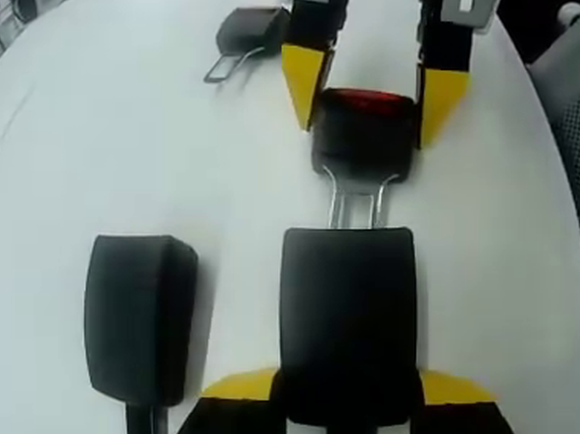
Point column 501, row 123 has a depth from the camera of 16.4cm.
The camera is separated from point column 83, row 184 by 19.4cm.
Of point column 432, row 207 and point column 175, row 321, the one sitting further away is point column 432, row 207.
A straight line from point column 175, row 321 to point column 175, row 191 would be 7.7cm long.
